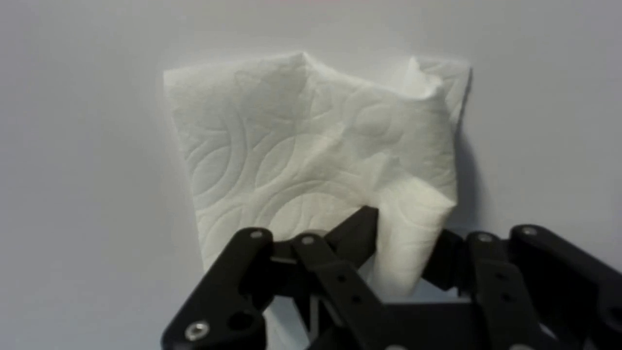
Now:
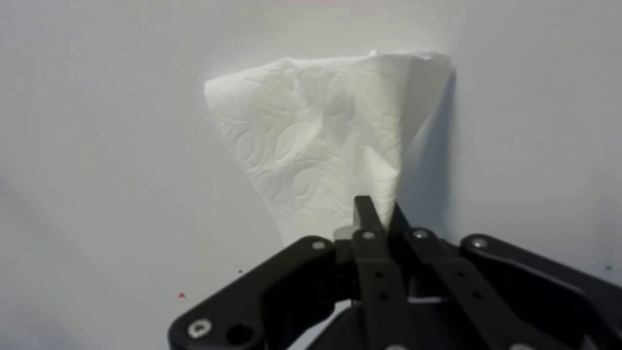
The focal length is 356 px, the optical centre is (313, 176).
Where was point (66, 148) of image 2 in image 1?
out of view
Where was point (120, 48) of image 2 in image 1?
out of view
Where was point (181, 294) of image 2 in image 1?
out of view
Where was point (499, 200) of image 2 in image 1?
hidden
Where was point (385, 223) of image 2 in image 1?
on the gripper
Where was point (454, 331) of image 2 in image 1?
on the gripper
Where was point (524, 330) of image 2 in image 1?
on the gripper
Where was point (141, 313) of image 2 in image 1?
out of view
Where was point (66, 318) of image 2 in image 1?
out of view
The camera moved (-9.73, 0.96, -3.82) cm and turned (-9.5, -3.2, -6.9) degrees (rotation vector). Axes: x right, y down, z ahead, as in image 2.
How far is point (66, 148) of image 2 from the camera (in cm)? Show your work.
Match in image 1: out of view, so can't triangulate
Depth by eye ≈ 22.5 cm
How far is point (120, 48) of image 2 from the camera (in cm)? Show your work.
Match in image 1: out of view, so can't triangulate
Depth by eye ≈ 18.8 cm
